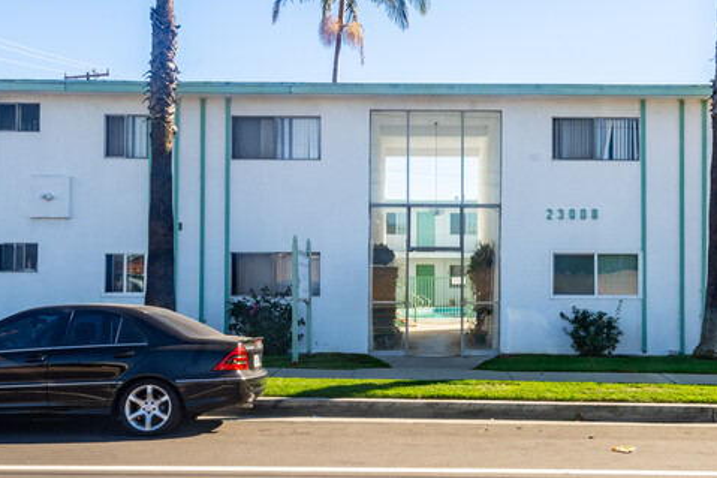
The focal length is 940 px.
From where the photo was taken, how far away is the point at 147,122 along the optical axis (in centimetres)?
1967

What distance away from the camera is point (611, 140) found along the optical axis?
63.1 feet

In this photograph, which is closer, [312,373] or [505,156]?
[312,373]

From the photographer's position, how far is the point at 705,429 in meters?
10.5

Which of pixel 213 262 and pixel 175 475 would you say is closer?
pixel 175 475

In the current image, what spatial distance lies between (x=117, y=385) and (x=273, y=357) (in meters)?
7.84

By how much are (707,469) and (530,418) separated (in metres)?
3.46

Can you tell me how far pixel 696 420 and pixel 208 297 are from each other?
11.0 meters

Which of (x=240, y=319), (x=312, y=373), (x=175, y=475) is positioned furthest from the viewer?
(x=240, y=319)

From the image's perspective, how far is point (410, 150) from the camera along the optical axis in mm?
20658

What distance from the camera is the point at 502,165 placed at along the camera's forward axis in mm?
19274

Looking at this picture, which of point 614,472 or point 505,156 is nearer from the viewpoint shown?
point 614,472

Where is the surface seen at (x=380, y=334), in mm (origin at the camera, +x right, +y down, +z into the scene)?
(483, 1981, 19368)

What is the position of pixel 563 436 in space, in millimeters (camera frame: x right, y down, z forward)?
(2234, 2152, 10022)

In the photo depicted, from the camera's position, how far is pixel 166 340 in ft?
33.9

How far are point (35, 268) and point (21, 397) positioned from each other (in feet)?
33.4

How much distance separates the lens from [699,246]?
61.8 feet

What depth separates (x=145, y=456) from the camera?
889 cm

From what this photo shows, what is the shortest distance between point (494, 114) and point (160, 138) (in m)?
6.70

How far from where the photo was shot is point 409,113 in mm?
19460

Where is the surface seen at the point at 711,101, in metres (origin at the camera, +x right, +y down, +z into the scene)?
(6.82, -2.66, 17.67)

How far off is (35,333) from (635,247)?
12.5 metres

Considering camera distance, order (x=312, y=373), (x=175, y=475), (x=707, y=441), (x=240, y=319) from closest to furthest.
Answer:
(x=175, y=475) → (x=707, y=441) → (x=312, y=373) → (x=240, y=319)
